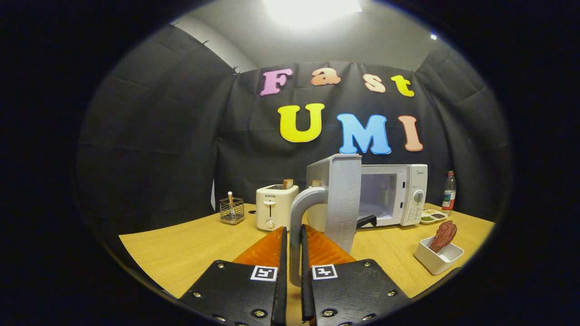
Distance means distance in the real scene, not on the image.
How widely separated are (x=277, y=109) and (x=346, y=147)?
572mm

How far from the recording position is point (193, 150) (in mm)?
798

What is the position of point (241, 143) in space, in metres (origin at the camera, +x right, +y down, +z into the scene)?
(-0.379, -0.206, 0.995)

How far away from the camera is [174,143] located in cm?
66.3

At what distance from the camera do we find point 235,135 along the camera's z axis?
998mm

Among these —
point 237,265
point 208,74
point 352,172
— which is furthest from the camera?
point 208,74

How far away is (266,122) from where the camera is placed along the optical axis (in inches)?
39.07

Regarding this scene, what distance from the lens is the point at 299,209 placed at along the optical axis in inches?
4.98

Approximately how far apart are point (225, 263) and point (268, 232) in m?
0.442

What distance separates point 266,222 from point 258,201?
86 mm

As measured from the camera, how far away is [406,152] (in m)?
0.772

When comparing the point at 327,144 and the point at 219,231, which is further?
the point at 327,144

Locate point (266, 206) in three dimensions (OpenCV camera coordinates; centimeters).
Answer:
(-9.2, 14.0, 46.2)

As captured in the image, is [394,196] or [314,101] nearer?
[394,196]

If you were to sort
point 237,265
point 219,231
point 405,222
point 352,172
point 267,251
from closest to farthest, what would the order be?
point 237,265 → point 267,251 → point 352,172 → point 405,222 → point 219,231

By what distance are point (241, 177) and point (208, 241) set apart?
66.7 cm

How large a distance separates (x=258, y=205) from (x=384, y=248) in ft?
1.378

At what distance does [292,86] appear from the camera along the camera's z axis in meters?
0.999

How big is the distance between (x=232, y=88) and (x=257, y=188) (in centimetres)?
101.8

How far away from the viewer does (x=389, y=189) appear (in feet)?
1.508

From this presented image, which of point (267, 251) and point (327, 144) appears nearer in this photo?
point (267, 251)

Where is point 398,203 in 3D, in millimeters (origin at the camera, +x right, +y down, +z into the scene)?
(337, 127, 385)

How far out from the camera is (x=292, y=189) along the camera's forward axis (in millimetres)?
515
